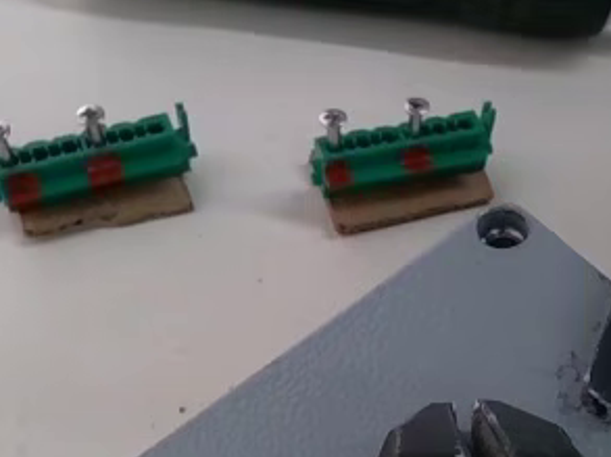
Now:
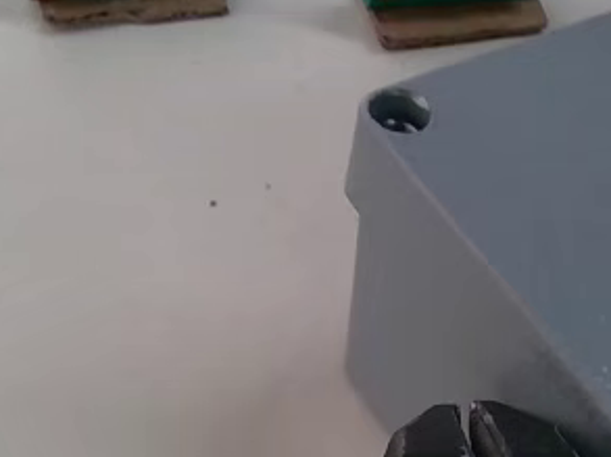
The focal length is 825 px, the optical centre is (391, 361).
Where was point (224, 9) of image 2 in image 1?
[189, 206]
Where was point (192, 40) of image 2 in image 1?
[161, 240]
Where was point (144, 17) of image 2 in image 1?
[116, 222]
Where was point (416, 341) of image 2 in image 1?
out of view
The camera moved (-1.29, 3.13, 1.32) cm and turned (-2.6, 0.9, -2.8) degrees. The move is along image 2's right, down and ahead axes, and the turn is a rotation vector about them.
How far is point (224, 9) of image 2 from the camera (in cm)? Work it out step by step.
Same point in image 1: (189, 206)
Lens distortion: small
Without the rotation = (189, 206) rotated by (2.6, -0.9, 2.8) degrees = (182, 156)
Parallax in y = 156 - 9 = 147 px
Pixels from centre = 156 - 361 = -205 px
Depth = (focal length × move down - pixels from centre × move ahead) / parallax = (825 × 3.13 - (-205) × 1.32) / 147 = (2582.25 - (-270.6)) / 147 = 2852.85 / 147 = 19.4 cm
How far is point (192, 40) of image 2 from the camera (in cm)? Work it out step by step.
Same point in image 1: (161, 240)
Lens distortion: small
Without the rotation = (161, 240) rotated by (2.6, -0.9, 2.8) degrees = (152, 189)
Parallax in y = 189 - 40 = 149 px
Pixels from centre = 189 - 361 = -172 px
Depth = (focal length × move down - pixels from centre × move ahead) / parallax = (825 × 3.13 - (-172) × 1.32) / 149 = (2582.25 - (-227.04)) / 149 = 2809.29 / 149 = 18.9 cm
